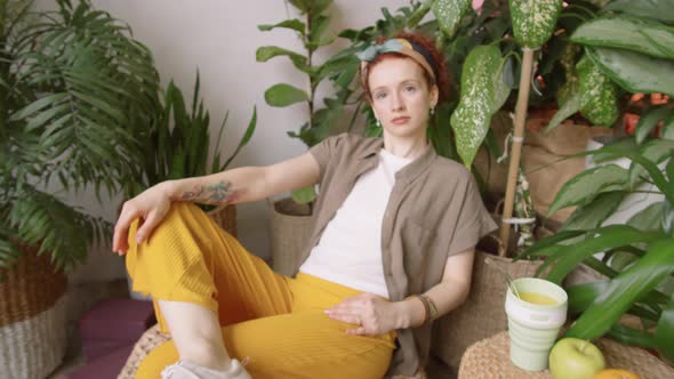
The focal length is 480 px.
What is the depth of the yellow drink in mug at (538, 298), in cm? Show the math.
Endpoints: (519, 296), (556, 301)
Physical size ≈ 7.3 cm
Size in pixels = √((556 - 519)² + (301 - 296)²) = 37 px
Depth = focal length · physical size / size in pixels = 480 · 7.3 / 37 = 94.7 cm
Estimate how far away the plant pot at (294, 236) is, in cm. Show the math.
Endpoints: (290, 197), (288, 276)
Physical size ≈ 35.4 cm
Size in pixels = √((290 - 288)² + (276 - 197)²) = 79 px
Depth = focal length · physical size / size in pixels = 480 · 35.4 / 79 = 215.1 cm
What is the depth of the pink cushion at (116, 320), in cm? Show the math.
Endpoints: (80, 320), (147, 323)
Physical size ≈ 25.9 cm
Size in pixels = √((147 - 80)² + (323 - 320)²) = 67 px
Depth = focal length · physical size / size in pixels = 480 · 25.9 / 67 = 185.6 cm
